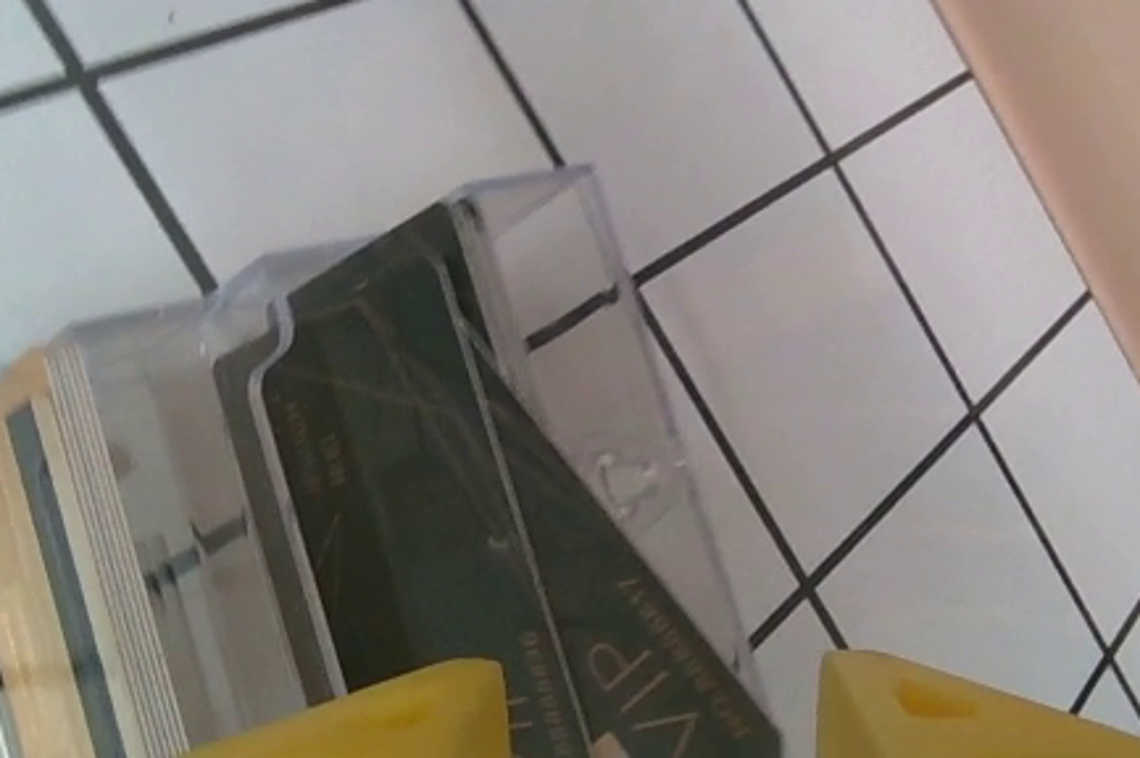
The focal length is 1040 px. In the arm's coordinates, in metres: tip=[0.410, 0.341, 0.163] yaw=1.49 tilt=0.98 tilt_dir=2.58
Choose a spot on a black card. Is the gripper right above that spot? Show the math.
Black card: pixel (409, 448)
Spot straight below the gripper: (246, 724)
Error right in the image ≈ -0.002 m
Error up in the image ≈ 0.038 m
Image right, in the arm's axes = (cos(yaw), sin(yaw)) = (cos(1.49), sin(1.49)) = (0.081, 0.997)
Image up, in the arm's axes = (-sin(yaw), cos(yaw)) = (-0.997, 0.081)
Move = error right * image right + error up * image up = -0.002 * (0.081, 0.997) + 0.038 * (-0.997, 0.081) = (-0.038, 0.001) m
Target = tip + move = (0.410, 0.341) + (-0.038, 0.001) = (0.372, 0.342) m
Distance to move = sqrt((-0.038)^2 + 0.001^2) = 0.038 m
Lined up (within 0.02 m)? 0.038 >= 0.02, so no
